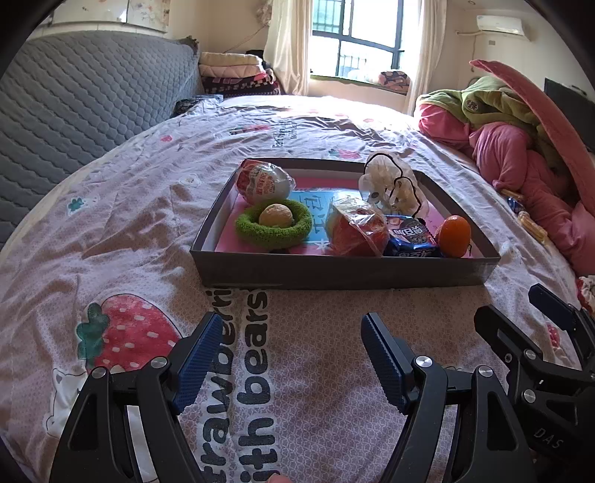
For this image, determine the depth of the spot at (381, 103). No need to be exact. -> 231 centimeters
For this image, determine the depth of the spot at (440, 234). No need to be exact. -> 17 centimeters
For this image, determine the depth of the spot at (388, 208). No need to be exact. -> 23 centimeters
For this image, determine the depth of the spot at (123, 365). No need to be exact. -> 12 centimeters
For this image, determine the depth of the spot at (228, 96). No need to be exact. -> 147 centimeters
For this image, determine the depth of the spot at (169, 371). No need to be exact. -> 7 centimeters
